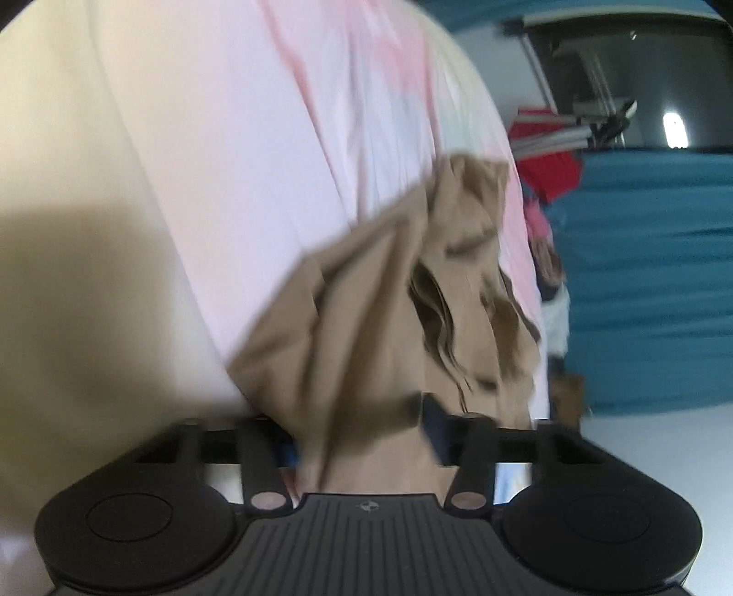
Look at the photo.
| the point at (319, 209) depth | 15.4 centimeters. |
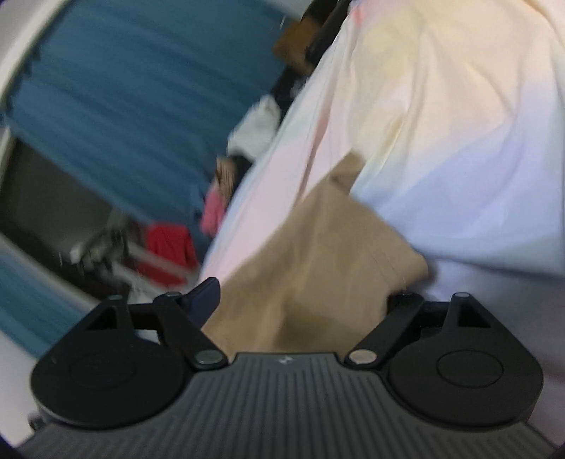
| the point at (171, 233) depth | 108.5 centimeters. |
